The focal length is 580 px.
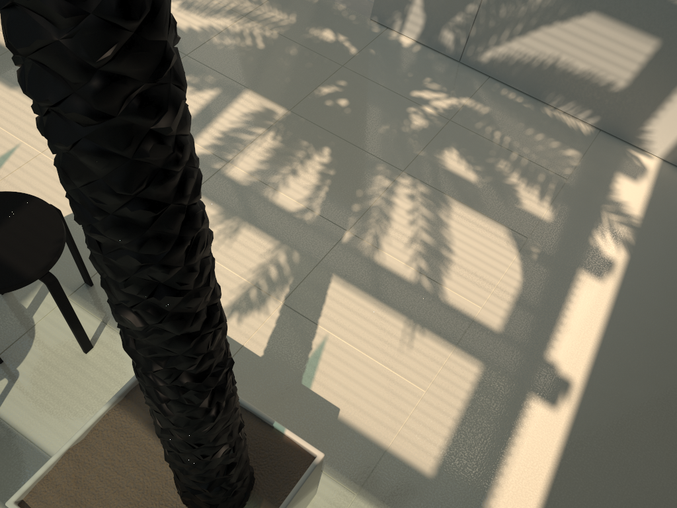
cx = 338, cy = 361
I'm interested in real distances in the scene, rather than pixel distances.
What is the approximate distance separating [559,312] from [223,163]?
9.15 ft

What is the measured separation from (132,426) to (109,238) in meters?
1.86

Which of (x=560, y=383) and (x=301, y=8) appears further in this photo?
(x=301, y=8)

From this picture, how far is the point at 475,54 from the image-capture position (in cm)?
537

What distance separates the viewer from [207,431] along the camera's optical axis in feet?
5.81

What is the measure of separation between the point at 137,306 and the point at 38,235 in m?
2.23

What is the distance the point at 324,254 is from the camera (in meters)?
4.17

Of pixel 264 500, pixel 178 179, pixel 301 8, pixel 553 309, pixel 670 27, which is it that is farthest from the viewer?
pixel 301 8

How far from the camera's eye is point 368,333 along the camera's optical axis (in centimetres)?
387

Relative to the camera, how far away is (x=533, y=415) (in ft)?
12.1

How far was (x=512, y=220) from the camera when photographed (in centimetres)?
452

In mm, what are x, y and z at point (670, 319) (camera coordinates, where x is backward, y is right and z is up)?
(-4187, 2408, 306)

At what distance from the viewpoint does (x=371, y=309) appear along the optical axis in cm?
397

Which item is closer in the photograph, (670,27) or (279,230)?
(279,230)

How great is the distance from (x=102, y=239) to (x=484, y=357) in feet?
10.3

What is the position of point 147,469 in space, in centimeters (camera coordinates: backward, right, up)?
(-264, -87, -50)

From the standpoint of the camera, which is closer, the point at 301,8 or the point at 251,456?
the point at 251,456

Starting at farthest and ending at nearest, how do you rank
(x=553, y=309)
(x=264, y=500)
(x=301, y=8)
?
(x=301, y=8) → (x=553, y=309) → (x=264, y=500)

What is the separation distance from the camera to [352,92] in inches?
201

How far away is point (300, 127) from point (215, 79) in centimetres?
93

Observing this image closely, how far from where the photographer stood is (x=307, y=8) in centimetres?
568

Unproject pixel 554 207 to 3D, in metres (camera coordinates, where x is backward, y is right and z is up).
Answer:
(-4.64, 1.74, 1.24)

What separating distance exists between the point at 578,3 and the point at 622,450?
3.67 metres
